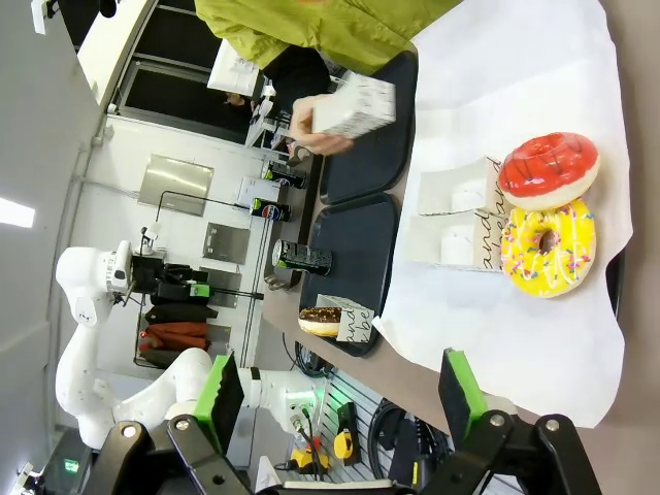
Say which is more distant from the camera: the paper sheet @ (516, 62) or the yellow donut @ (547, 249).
the paper sheet
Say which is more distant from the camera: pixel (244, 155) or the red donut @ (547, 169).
pixel (244, 155)
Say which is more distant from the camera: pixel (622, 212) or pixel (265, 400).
pixel (265, 400)
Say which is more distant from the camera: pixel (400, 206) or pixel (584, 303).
pixel (400, 206)
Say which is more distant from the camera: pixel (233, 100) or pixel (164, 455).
pixel (233, 100)
